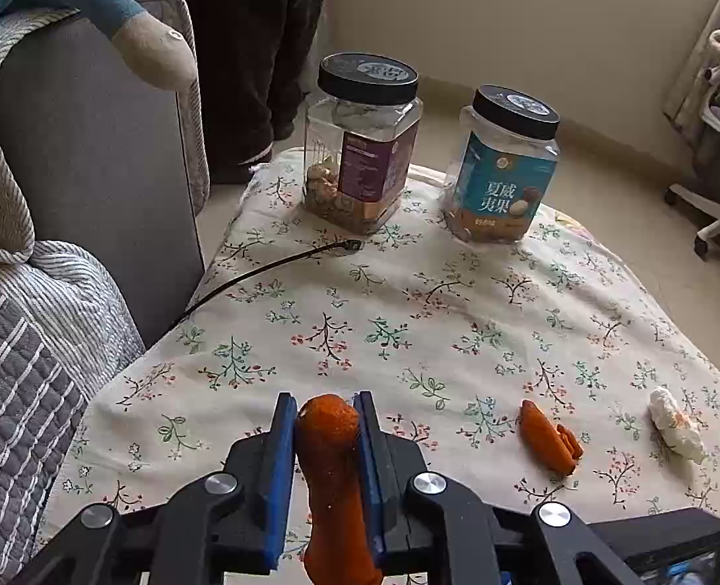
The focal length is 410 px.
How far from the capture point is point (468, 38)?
1.266 m

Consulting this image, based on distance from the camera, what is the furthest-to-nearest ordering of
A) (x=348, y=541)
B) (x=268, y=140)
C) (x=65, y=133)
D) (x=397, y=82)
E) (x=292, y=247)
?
(x=268, y=140)
(x=292, y=247)
(x=397, y=82)
(x=65, y=133)
(x=348, y=541)

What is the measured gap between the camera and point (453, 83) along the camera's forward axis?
4.634ft

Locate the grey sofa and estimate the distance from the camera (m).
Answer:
(88, 159), 0.223 m

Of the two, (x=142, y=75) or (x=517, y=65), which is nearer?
(x=142, y=75)

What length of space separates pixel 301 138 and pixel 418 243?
890mm

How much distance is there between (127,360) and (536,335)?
1.237 ft

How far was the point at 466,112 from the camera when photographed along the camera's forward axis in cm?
38.9

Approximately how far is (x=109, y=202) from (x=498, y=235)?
382 mm

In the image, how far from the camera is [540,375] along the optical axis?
13.01 inches

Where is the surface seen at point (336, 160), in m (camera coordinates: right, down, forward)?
(-0.021, -0.125, 0.369)

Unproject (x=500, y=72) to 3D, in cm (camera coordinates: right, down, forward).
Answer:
(55.3, -83.9, 133.4)

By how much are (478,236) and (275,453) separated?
1.280 ft

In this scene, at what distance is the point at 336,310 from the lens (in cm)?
35.1

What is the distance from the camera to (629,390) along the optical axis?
1.074ft

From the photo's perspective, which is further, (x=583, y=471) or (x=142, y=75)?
(x=583, y=471)

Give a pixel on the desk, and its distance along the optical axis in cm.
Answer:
(399, 318), 35.2 cm

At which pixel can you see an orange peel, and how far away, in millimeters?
(333, 498), 100 millimeters

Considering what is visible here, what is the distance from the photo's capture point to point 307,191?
16.50 inches

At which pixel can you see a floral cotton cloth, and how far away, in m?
(465,325), 0.357 m

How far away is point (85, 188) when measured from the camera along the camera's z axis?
9.03 inches
